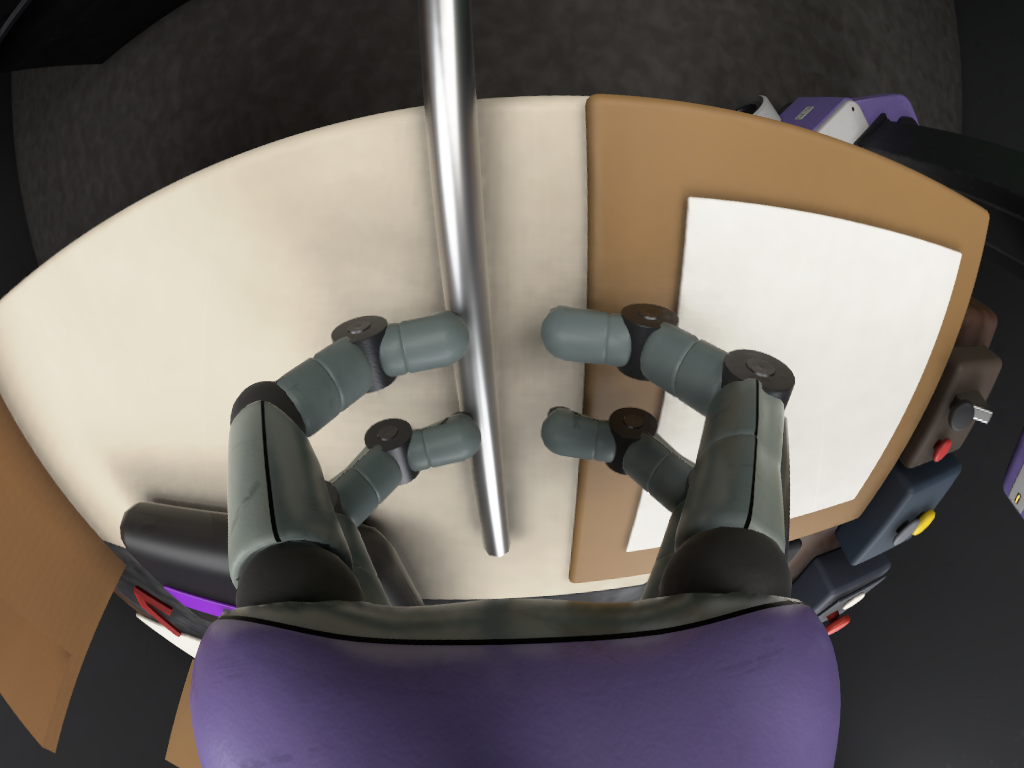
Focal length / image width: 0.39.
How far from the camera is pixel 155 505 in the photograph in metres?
0.177

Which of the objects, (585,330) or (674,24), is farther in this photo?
(674,24)

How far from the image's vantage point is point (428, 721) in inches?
0.87

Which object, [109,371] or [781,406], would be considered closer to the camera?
[781,406]

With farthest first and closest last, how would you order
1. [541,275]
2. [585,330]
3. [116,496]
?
[116,496] > [541,275] > [585,330]

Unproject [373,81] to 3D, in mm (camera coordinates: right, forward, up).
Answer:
(-281, 605, 614)

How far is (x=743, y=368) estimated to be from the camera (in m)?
0.075

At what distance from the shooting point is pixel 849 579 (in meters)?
0.244

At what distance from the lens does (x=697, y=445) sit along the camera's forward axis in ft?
0.511

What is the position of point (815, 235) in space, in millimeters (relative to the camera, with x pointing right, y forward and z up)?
(107, 104, 52)

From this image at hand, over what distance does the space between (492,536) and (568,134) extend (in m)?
0.166

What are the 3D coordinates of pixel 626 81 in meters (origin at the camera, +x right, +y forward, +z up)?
(0.234, 0.619, 0.617)

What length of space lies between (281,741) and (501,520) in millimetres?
155

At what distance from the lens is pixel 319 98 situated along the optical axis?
610 mm

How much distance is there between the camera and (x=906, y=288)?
4.42 inches

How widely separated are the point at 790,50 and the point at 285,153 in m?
1.102

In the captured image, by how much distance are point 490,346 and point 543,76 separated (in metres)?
0.778

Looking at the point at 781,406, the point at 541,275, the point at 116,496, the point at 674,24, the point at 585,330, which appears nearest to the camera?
the point at 781,406

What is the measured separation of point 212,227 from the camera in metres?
0.104

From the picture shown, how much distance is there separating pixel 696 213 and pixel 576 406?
0.273 feet

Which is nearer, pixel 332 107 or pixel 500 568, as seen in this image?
pixel 500 568

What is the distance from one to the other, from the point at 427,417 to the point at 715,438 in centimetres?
11.3

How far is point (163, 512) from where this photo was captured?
17.2cm
